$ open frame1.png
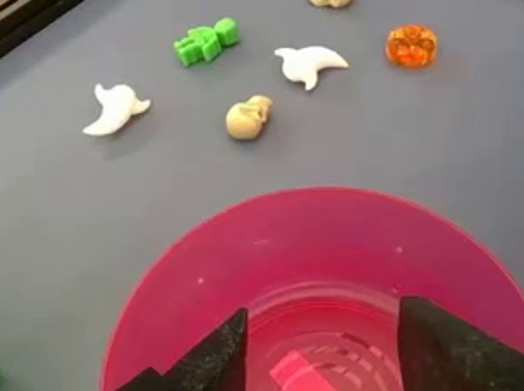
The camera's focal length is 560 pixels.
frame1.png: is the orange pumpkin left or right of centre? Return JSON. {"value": "right"}
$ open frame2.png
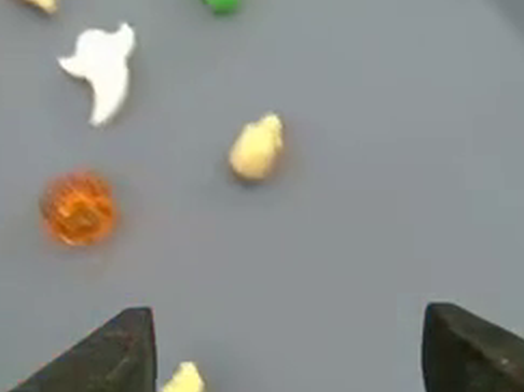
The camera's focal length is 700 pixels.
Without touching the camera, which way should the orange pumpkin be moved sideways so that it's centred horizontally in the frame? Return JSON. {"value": "right"}
